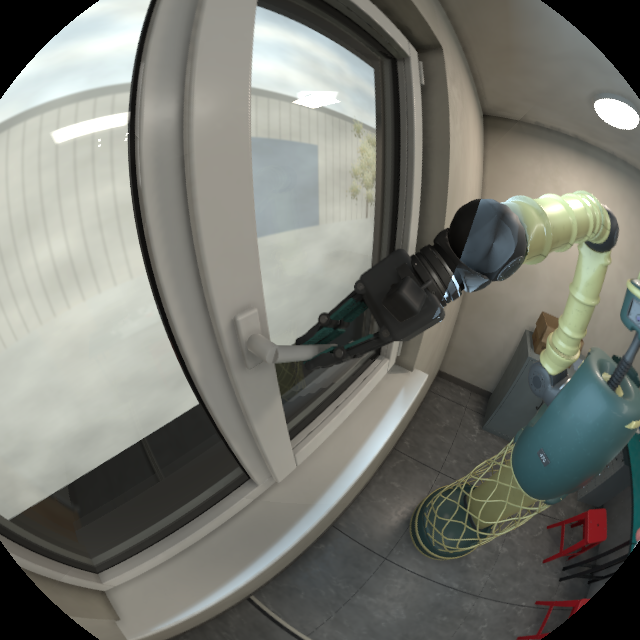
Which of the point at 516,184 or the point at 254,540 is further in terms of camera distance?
the point at 516,184

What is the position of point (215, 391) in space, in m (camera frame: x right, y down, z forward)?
(-0.129, 0.088, 0.261)

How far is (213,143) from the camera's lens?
0.459ft

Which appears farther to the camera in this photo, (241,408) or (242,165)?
(241,408)

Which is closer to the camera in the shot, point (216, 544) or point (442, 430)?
point (216, 544)

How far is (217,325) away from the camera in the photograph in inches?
8.47

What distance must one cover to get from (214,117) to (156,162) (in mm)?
60

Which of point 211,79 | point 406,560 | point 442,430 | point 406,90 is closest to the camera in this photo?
point 211,79

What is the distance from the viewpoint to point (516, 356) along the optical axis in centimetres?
151.8

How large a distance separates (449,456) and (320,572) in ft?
4.370

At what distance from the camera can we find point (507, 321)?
63.22 inches

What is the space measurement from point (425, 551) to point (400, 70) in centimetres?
213.7

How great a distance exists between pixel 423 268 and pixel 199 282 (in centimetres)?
21.2

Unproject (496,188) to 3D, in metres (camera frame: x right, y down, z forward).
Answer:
(1.370, -1.021, 1.249)

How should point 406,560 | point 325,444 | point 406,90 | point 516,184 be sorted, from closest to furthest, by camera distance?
point 406,90 < point 325,444 < point 406,560 < point 516,184

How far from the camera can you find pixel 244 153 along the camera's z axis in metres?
0.165

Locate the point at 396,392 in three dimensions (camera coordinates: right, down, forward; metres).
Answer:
(0.253, 0.240, 0.722)

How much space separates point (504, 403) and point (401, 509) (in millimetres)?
1177

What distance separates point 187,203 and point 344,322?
8.58 inches

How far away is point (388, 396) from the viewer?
70.9 centimetres

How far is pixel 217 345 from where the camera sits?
245mm

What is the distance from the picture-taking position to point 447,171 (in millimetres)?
454

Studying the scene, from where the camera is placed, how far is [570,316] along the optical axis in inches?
14.42
